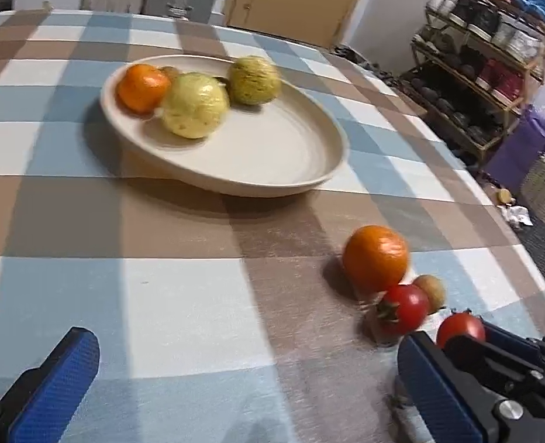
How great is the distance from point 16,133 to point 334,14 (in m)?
2.835

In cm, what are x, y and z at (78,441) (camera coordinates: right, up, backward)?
(-8.3, -9.6, -11.8)

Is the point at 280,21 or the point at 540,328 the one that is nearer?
the point at 540,328

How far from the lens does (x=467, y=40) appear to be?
163.1cm

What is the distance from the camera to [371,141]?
432mm

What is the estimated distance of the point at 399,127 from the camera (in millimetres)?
513

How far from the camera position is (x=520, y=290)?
329 millimetres

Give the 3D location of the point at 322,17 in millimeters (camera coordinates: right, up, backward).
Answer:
(413, 1590, -2483)

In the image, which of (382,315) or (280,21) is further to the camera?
(280,21)

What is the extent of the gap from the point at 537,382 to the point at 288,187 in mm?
194

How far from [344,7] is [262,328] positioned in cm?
291.9

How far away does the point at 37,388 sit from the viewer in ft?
0.217

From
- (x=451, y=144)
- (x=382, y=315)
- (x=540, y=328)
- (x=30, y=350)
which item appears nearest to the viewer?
(x=30, y=350)

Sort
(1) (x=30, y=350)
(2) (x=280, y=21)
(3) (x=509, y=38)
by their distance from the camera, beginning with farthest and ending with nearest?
(2) (x=280, y=21) > (3) (x=509, y=38) > (1) (x=30, y=350)

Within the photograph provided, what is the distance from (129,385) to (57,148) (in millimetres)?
190

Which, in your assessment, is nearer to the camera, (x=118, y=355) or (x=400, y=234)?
(x=118, y=355)

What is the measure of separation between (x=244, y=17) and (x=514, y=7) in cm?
182.4

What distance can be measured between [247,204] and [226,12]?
249.2 cm

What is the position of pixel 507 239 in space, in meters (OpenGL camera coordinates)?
(0.310, -0.022, -0.400)

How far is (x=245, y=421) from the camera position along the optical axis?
0.155 metres

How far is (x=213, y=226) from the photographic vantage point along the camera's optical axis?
9.44 inches

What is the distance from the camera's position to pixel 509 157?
1410mm

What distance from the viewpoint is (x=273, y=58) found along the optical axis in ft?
1.774
